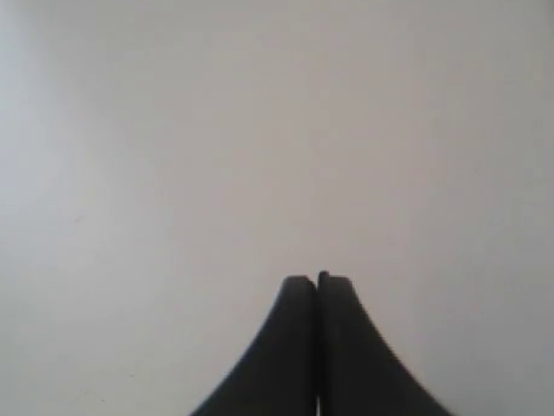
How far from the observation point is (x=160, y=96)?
0.33m

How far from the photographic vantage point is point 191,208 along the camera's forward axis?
0.28 metres

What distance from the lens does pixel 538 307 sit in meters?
0.23

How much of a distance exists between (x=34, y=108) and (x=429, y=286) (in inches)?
9.34

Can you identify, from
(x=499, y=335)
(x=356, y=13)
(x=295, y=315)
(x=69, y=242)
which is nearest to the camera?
(x=295, y=315)

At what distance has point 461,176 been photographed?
270 mm

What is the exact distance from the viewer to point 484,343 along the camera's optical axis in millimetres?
222

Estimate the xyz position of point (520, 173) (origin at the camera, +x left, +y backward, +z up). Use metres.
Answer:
(-0.110, -0.267, 0.016)

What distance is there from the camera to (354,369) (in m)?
0.08

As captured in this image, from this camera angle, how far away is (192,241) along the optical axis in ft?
0.88

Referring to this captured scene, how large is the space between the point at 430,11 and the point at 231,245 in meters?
0.20

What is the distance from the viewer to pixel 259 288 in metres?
0.25

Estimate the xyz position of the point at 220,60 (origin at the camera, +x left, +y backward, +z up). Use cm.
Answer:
(3.3, -34.8, 8.7)

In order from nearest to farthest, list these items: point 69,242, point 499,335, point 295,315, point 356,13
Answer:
point 295,315 < point 499,335 < point 69,242 < point 356,13

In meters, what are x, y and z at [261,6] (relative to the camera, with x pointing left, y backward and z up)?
(0.010, -0.379, 0.130)

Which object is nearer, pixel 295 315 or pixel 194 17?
pixel 295 315

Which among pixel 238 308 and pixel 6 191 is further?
pixel 6 191

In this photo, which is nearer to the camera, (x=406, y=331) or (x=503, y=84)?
(x=406, y=331)

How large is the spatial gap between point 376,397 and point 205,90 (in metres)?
0.28

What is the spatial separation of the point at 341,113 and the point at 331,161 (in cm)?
3.3

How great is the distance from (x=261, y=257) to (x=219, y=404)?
181mm

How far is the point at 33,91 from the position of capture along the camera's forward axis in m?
0.35

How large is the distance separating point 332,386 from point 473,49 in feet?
0.94
